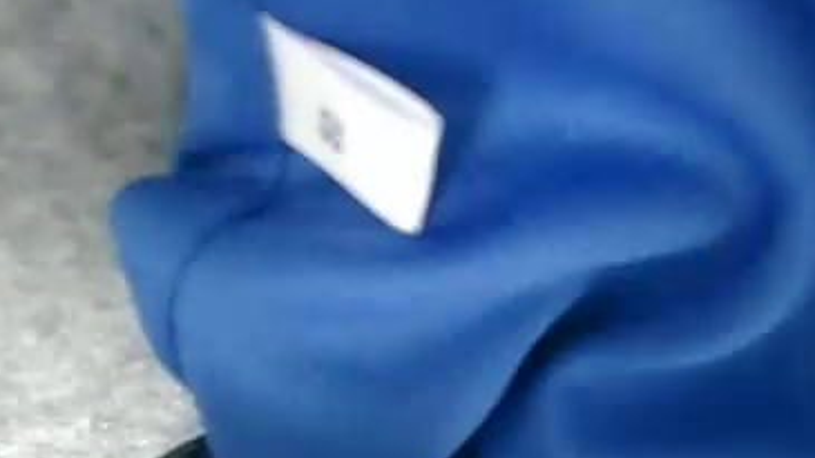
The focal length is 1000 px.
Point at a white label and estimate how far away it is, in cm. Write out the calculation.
Location: (351, 123)
Opposite edges: (268, 51), (431, 184)
Span in pixels = sqrt((431 - 268)^2 + (184 - 51)^2) = 210 px
Actual span: about 1.8 cm
Distance = focal length * actual span / span in pixels = 1000 * 1.8 / 210 = 8.6 cm
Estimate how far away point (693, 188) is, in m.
0.09
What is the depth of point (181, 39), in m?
0.09
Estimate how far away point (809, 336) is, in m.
0.10
